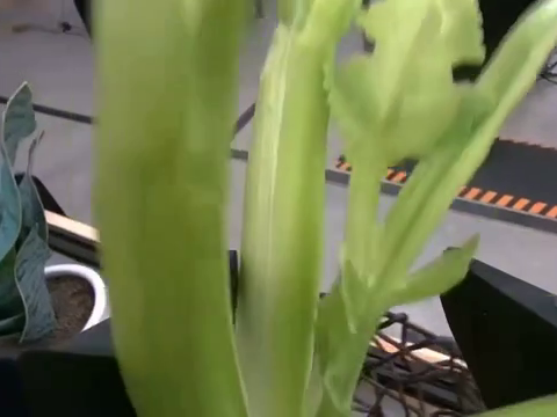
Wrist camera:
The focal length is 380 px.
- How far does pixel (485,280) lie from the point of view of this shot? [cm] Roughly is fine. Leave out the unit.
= 8
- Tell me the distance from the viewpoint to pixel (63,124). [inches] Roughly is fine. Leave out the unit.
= 88
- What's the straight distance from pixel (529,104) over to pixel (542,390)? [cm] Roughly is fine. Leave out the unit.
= 243
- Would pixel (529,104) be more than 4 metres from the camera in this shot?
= no
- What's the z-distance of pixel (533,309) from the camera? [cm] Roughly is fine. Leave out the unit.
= 7
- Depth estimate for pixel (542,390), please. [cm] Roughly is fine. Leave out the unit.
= 6
